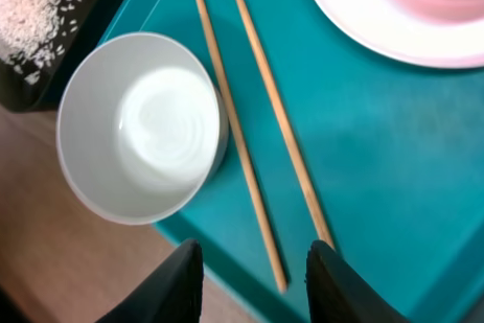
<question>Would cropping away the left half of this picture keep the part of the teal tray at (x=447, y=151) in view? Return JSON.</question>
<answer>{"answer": "yes"}</answer>
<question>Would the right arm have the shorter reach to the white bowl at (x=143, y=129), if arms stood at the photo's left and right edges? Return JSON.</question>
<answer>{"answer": "no"}</answer>
